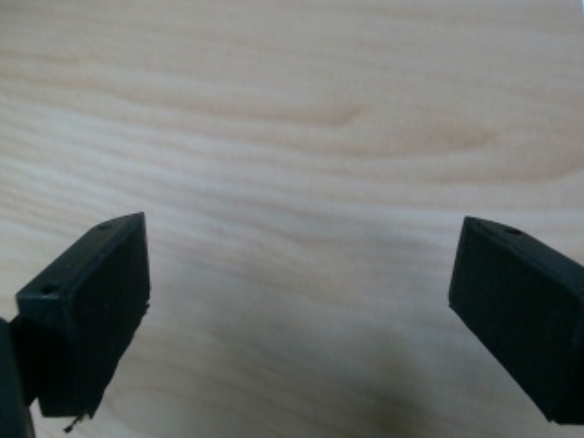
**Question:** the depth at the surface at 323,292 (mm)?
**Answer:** 132

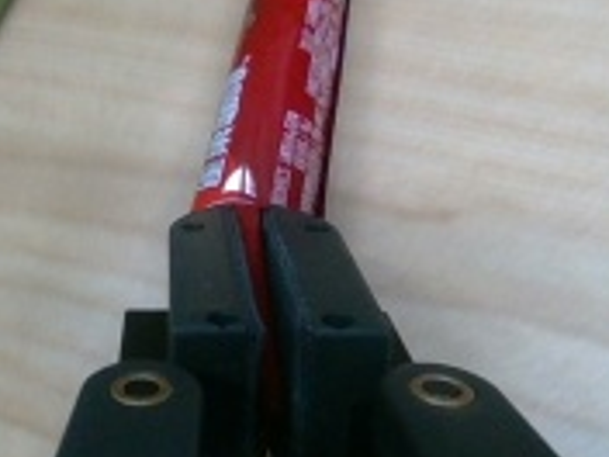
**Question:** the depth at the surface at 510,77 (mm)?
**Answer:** 147

